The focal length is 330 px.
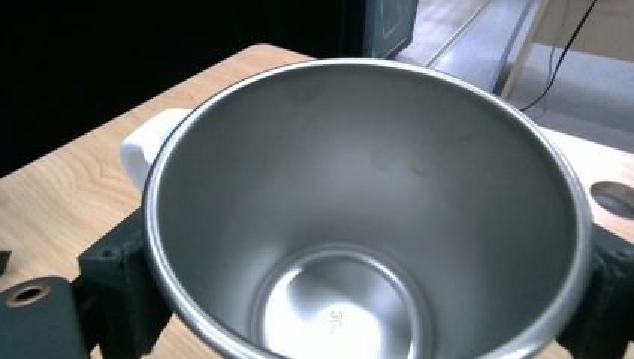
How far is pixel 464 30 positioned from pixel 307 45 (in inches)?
55.76

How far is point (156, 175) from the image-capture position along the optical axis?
0.232 feet

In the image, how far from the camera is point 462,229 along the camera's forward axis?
0.097m

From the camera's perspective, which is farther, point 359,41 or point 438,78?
point 359,41

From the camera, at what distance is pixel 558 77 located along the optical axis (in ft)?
5.802

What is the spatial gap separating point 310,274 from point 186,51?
128.1 cm

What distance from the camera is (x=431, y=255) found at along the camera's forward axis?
108mm

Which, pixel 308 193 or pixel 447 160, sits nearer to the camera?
pixel 447 160

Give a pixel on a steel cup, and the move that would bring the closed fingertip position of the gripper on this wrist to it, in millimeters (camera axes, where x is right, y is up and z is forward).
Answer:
[367, 217], offset (10, -8, 12)

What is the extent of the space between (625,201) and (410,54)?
6.153ft

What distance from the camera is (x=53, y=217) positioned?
0.316 metres

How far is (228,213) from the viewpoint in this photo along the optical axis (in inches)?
3.78

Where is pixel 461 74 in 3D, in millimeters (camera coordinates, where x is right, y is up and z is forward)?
(815, 591, 1821)

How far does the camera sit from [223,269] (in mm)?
94

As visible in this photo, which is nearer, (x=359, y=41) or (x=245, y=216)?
(x=245, y=216)

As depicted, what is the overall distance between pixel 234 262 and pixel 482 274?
0.234 feet

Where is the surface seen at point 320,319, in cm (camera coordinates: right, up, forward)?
(0.1, -4.6, 10.7)

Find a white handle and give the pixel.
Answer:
(145, 150)

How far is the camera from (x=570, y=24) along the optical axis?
1.199 meters
